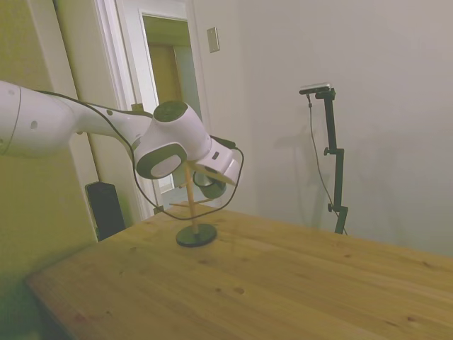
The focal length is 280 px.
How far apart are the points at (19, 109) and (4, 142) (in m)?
0.051
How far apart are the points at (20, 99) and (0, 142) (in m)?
0.066
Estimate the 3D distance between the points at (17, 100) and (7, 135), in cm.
5.2
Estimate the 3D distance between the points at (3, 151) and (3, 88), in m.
0.092
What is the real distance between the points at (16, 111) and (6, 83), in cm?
4.8
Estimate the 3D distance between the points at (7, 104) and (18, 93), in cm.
2.7
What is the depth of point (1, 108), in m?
0.378
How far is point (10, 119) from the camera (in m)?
0.386
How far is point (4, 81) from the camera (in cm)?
40.2
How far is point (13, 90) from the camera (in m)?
0.399
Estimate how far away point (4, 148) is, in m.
0.404
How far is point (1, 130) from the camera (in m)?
0.384
